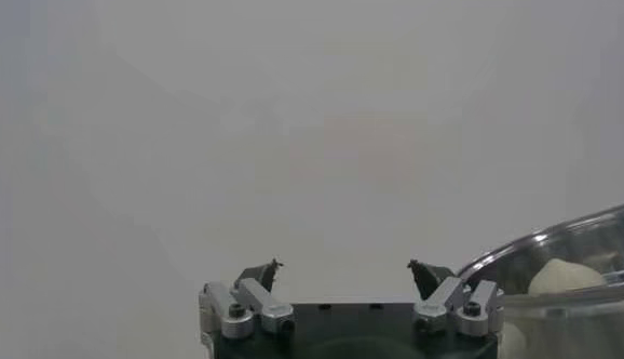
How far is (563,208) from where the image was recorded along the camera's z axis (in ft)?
2.144

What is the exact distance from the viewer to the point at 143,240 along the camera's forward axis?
0.589m

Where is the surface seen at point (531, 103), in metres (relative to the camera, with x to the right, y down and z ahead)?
(0.430, -0.149, 0.677)

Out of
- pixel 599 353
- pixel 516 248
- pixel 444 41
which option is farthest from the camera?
pixel 444 41

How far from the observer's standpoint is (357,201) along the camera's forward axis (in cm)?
62.5

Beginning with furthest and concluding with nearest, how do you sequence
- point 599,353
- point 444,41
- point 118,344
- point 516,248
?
1. point 444,41
2. point 118,344
3. point 516,248
4. point 599,353

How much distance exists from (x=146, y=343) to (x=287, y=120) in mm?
435

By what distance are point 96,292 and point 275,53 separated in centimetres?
49.4

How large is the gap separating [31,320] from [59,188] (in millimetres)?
208

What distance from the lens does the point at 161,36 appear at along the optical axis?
23.86 inches

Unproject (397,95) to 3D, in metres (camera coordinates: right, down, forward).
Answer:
(0.158, -0.154, 0.650)

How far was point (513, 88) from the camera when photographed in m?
0.676

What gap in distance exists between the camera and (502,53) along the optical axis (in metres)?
0.681

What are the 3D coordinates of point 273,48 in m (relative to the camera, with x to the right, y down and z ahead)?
(-0.067, -0.230, 0.632)

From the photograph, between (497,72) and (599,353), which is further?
(497,72)

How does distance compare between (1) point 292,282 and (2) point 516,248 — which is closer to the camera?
(2) point 516,248

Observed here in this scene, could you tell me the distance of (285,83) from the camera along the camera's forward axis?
24.77 inches

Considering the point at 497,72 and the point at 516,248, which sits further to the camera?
the point at 497,72

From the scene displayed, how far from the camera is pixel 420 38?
0.666 metres

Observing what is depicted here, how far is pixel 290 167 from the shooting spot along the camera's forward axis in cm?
62.0

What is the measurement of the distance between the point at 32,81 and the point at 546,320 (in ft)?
2.420

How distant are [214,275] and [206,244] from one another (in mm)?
52

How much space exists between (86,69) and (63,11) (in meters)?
0.099
